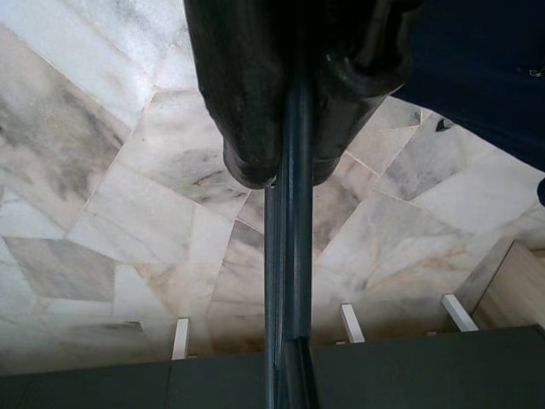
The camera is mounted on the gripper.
Is the spot at pixel (x=235, y=230) in front of the spot at pixel (x=110, y=136), as seen from the camera? (yes/no)
Answer:
No.
Q: distance between the spot at pixel (x=34, y=297) and the spot at pixel (x=110, y=136)? Roughly is fine.
Answer:
About 64 cm.
Depth of the spot at pixel (x=405, y=166) from the viewer? Roughly is fine.
Answer:
About 95 cm.
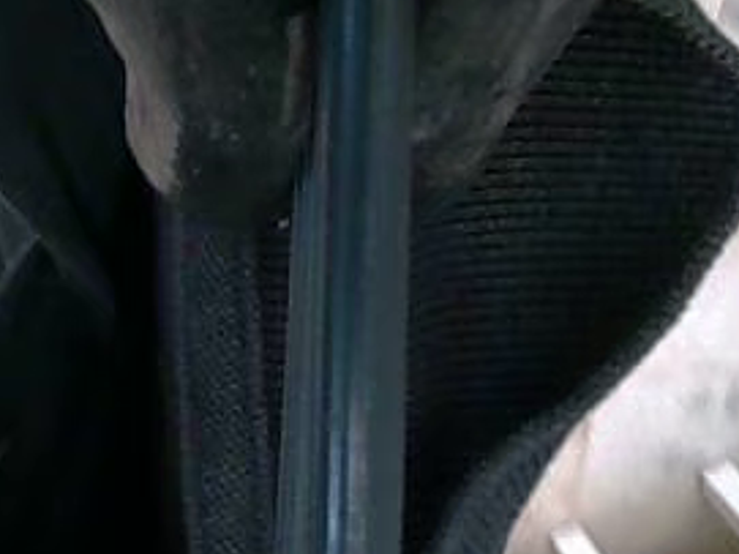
Q: distance between the spot at pixel (x=211, y=9) and the spot at pixel (x=541, y=195)? Roughly is fine.
Answer:
About 5 cm.
Depth of the spot at pixel (x=448, y=246) from the viewer? Roughly is fine.
Answer:
About 10 cm.
